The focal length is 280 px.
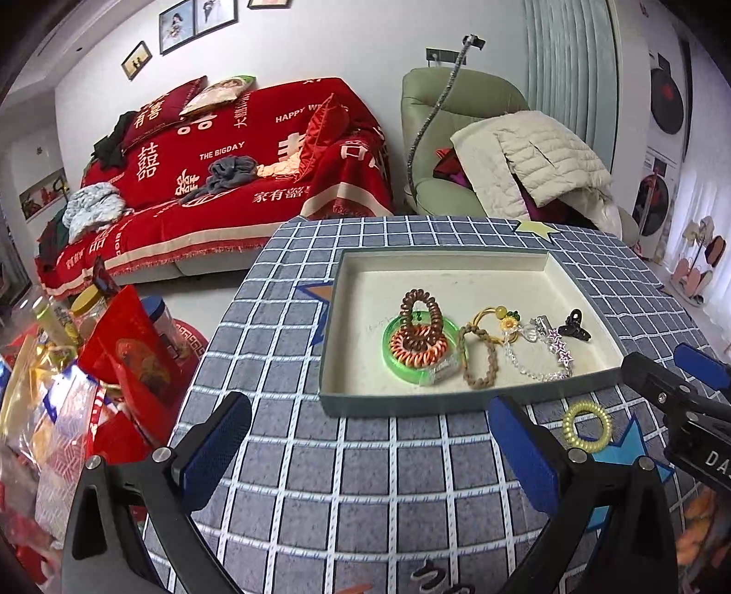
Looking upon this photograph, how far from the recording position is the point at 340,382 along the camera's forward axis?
234mm

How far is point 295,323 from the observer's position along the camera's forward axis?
302 mm

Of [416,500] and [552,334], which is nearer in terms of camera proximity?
[416,500]

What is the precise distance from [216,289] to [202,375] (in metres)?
1.204

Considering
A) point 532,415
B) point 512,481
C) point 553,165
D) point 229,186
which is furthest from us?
point 229,186

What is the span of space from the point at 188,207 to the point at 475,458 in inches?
54.29

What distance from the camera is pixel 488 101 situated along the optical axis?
1.075 metres

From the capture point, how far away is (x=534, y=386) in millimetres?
182

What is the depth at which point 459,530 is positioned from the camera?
131mm

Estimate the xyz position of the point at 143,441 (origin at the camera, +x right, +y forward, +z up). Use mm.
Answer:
(-271, 231, -169)

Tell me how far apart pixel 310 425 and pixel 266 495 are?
68 mm

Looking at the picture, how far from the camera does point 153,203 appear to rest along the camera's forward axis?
1.437 meters

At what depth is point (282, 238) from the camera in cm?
46.7

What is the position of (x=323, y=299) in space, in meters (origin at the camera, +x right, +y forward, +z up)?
(-0.049, 0.332, -0.003)

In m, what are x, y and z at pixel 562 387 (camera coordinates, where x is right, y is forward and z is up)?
(0.163, 0.184, -0.072)

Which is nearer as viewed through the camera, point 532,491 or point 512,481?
point 532,491

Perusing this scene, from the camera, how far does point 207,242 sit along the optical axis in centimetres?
106.8

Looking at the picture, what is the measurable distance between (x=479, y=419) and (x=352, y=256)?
244 mm

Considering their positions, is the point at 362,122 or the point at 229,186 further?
the point at 362,122

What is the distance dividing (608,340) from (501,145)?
699 mm

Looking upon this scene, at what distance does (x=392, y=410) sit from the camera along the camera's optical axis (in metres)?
0.199

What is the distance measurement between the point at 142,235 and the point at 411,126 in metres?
1.386

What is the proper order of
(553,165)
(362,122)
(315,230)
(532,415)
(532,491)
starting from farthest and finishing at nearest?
(362,122) > (553,165) > (315,230) > (532,415) > (532,491)
